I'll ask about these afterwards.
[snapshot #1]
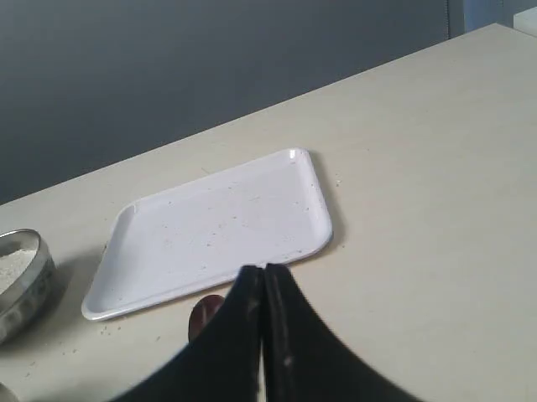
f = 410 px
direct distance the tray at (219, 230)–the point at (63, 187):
38.2 cm.
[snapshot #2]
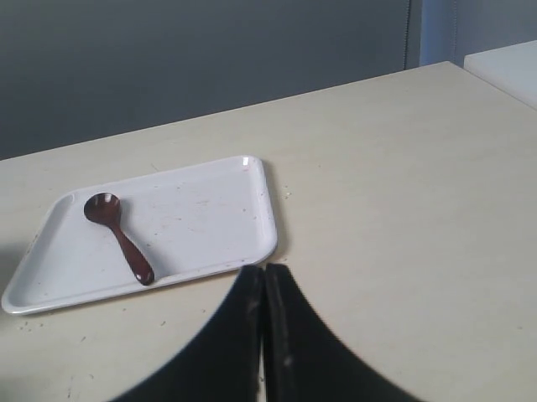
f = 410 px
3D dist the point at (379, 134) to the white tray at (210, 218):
23.0 cm.
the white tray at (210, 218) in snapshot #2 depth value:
43.4 cm.
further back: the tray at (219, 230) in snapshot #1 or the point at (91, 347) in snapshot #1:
The tray at (219, 230) in snapshot #1.
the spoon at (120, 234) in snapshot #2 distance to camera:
42.0 cm.
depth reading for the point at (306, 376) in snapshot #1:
6.6 cm.
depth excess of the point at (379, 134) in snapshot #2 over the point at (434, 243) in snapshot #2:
15.5 cm.
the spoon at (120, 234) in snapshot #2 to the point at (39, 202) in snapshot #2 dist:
18.0 cm.
